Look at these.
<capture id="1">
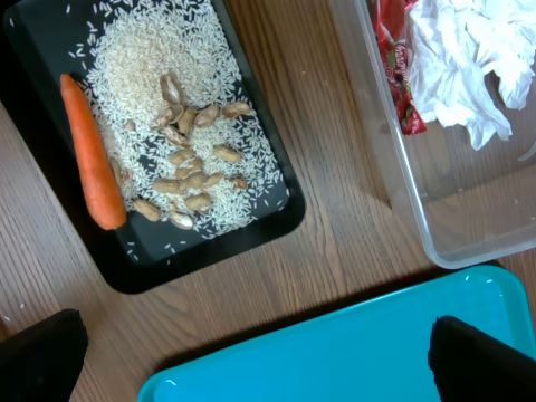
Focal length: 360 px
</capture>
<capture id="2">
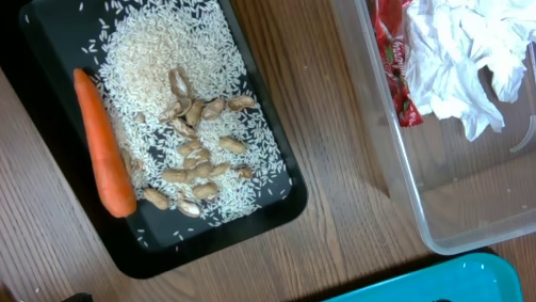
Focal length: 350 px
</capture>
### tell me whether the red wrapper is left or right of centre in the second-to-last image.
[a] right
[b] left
[a] right

